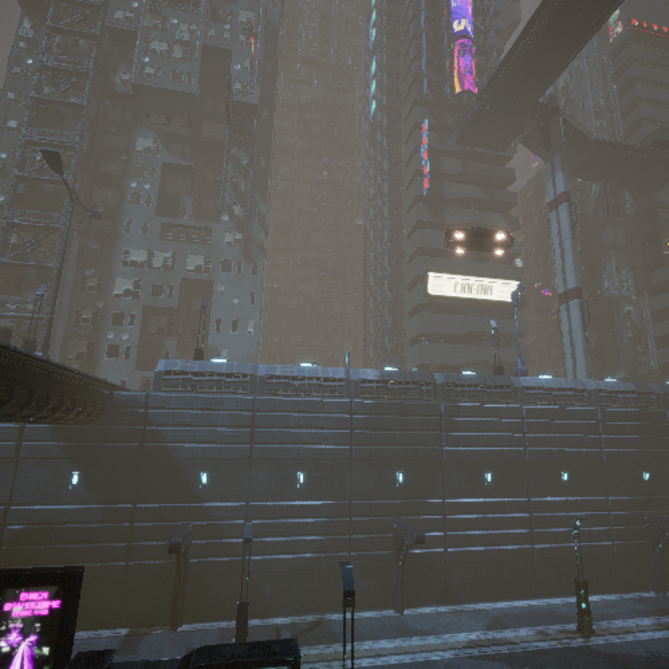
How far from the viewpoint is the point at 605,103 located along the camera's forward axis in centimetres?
5245

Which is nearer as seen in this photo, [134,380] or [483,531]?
[483,531]

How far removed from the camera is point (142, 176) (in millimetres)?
42812

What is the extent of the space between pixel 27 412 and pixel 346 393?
16.5m

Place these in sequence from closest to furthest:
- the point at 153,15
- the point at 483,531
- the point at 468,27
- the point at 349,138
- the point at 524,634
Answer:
the point at 524,634
the point at 483,531
the point at 153,15
the point at 468,27
the point at 349,138

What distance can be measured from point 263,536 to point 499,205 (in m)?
41.5

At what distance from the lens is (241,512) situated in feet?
80.3

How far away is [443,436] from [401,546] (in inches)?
280

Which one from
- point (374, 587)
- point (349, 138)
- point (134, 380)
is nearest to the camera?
point (374, 587)

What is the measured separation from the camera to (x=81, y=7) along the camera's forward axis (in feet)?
142

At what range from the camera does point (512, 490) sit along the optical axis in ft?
91.4

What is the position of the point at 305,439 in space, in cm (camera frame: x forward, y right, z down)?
(2599, -172, 630)

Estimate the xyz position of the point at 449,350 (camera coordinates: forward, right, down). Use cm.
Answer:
(4167, 1138, 157)

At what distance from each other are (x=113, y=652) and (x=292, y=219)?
65884mm

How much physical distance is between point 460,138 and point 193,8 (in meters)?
31.4

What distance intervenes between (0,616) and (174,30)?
5020cm

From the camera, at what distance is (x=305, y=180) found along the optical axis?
73.4 meters

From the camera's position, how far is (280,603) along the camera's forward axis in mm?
24002

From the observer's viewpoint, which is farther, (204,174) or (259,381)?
(204,174)

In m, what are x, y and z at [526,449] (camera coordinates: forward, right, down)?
(28.52, 12.97, 7.76)

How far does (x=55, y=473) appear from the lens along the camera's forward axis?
2347 cm

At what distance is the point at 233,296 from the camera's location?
136ft

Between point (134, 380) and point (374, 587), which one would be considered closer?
point (374, 587)
